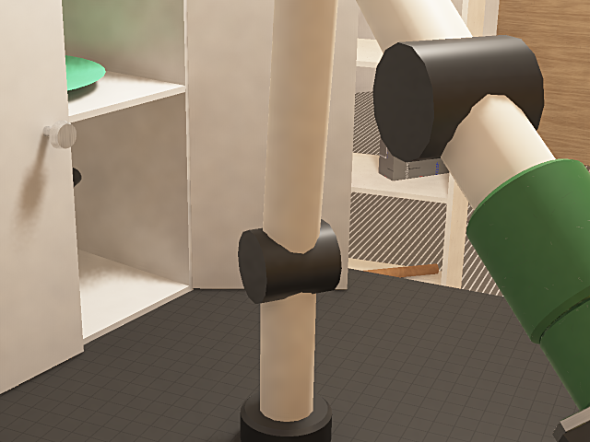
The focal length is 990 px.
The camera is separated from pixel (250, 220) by 46.7 inches.
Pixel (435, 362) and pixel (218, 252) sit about 11.9 inches from each other.
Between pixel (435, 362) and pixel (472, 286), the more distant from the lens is pixel (472, 286).
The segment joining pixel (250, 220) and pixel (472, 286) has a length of 75.1 inches.
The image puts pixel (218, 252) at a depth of 47.2 inches.
